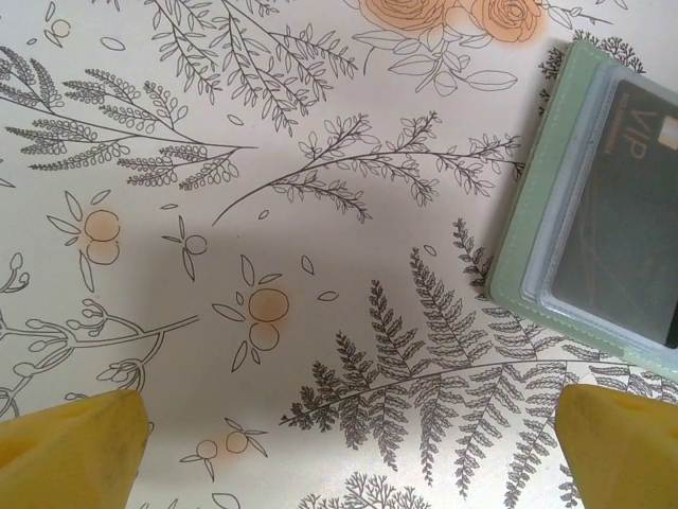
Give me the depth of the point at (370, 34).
around 6in
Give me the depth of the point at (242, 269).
around 5in
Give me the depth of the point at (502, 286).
around 6in
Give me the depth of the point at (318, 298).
around 5in
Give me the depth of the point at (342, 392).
around 5in
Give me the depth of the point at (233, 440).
around 5in
